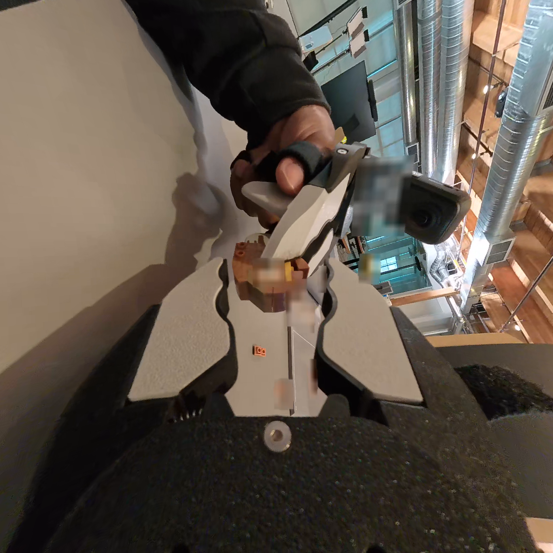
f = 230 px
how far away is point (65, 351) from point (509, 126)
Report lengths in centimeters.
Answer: Approximately 383.0 cm.
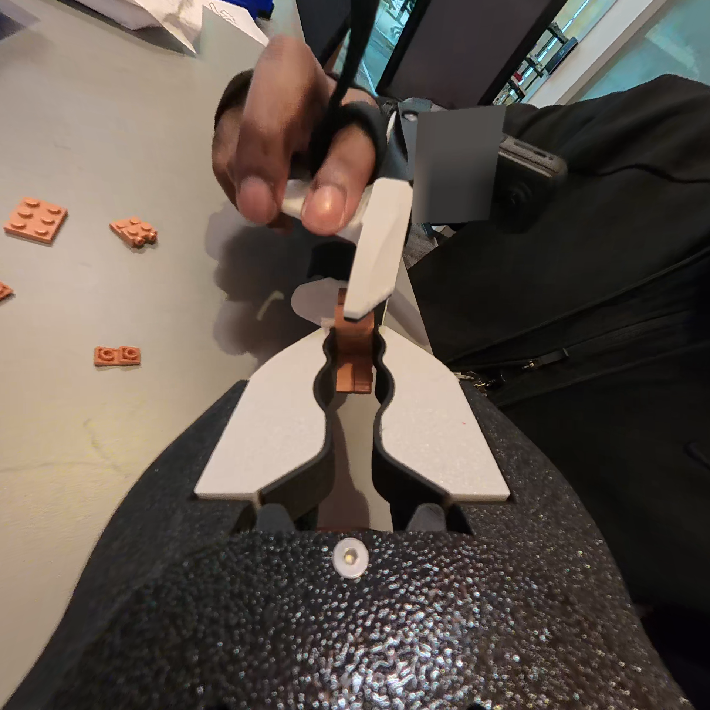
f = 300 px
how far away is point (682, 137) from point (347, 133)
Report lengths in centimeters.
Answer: Approximately 34.8 cm.
